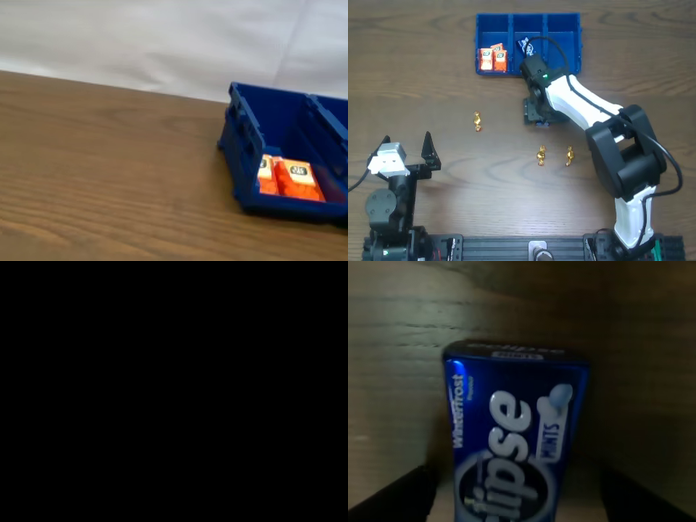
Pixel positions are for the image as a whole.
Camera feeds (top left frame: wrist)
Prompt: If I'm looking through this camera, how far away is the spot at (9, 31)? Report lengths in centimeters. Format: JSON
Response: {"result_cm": 55.0}

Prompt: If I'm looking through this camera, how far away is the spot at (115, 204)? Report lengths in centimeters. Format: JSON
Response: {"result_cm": 36.3}

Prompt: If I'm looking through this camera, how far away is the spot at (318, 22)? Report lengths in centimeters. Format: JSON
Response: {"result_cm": 56.5}

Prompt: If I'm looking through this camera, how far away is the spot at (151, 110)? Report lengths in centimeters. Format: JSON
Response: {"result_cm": 56.2}

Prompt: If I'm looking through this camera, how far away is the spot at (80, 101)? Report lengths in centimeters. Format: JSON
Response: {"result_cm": 53.8}

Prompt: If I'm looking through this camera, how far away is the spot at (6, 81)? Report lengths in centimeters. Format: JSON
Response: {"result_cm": 54.6}

